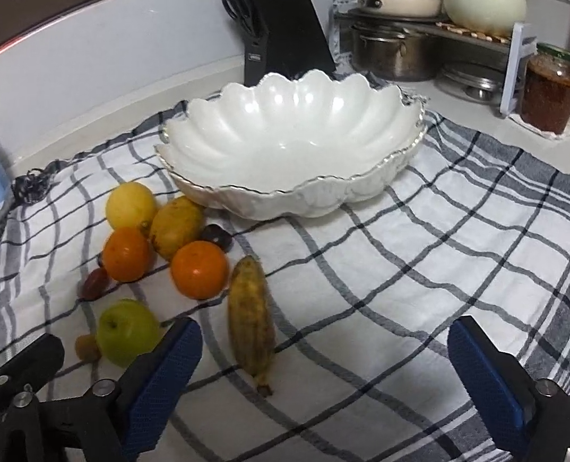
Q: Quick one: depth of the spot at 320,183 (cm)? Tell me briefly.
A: Depth: 22.5 centimetres.
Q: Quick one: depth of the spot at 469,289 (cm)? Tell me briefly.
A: Depth: 22.3 centimetres.
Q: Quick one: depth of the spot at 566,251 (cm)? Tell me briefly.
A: Depth: 22.8 centimetres.
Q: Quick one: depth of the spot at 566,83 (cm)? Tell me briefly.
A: Depth: 32.3 centimetres.
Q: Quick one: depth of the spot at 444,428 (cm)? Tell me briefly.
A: Depth: 16.6 centimetres.
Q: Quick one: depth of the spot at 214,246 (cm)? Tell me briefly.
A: Depth: 25.1 centimetres.
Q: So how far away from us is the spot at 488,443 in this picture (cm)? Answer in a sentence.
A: It's about 15.1 centimetres away.
